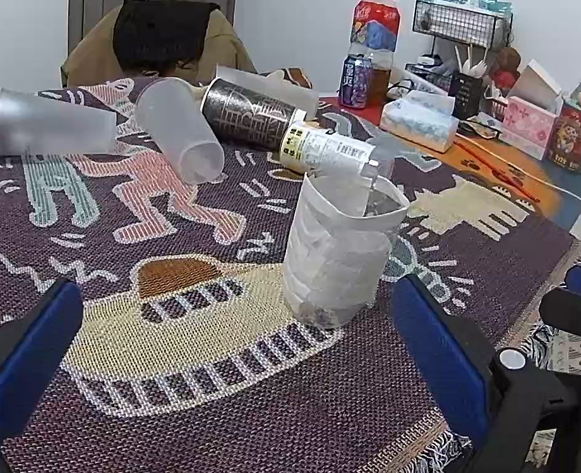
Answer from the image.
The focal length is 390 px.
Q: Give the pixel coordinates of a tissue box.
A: (418, 124)
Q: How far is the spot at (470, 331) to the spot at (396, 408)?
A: Roughly 17 cm
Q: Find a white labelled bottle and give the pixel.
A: (326, 148)
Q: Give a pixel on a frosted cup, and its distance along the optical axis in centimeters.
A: (53, 130), 39 cm
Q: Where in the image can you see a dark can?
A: (251, 114)
